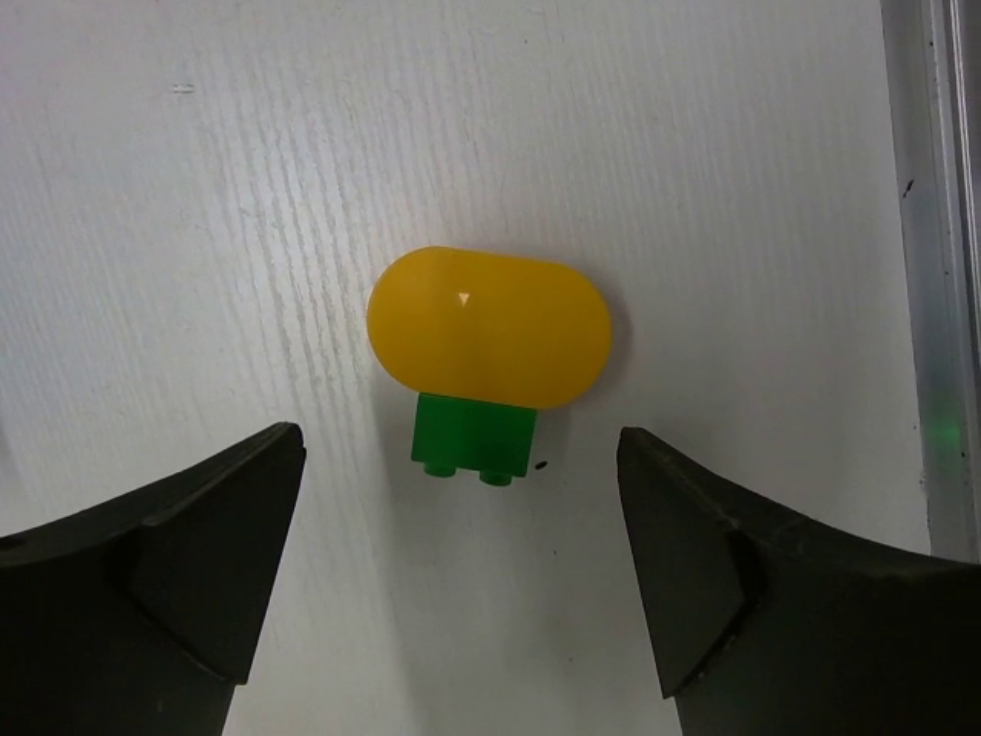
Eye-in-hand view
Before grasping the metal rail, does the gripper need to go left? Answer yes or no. no
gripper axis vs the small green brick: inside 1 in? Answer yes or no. yes
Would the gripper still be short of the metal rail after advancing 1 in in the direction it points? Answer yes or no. yes
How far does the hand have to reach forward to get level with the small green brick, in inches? 0.4
